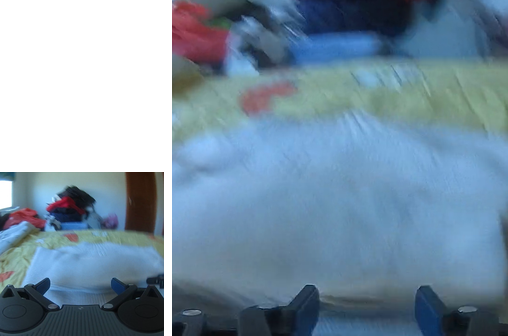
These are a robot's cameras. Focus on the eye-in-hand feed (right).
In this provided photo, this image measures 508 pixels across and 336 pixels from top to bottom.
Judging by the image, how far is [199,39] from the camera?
0.849m

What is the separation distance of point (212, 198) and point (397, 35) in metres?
1.460

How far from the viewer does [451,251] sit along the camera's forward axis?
17.6 centimetres

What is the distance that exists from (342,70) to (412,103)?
212 millimetres

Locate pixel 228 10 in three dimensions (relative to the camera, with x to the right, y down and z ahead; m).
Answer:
(-0.887, -1.258, 2.448)

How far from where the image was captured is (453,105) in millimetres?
380

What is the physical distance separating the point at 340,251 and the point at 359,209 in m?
0.039

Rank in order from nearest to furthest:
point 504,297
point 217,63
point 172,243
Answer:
point 504,297
point 172,243
point 217,63

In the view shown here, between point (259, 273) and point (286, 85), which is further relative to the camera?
point (286, 85)

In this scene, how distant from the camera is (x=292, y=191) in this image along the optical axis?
0.256 meters

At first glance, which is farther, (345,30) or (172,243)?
(345,30)

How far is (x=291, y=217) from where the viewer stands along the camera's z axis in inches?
9.02

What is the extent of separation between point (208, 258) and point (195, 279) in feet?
0.058

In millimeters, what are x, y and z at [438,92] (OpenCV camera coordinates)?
(122, -96, 419)

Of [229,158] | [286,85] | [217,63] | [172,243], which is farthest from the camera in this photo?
[217,63]

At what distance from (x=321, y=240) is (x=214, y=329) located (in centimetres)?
12.8

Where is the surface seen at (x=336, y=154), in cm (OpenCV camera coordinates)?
(-0.4, -1.2, 31.6)

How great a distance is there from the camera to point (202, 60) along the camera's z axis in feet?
2.655

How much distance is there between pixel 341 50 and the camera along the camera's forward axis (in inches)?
29.23

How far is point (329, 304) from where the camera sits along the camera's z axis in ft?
0.539

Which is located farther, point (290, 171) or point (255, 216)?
point (290, 171)

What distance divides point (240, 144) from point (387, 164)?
172 millimetres

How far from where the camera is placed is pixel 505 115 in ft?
1.119
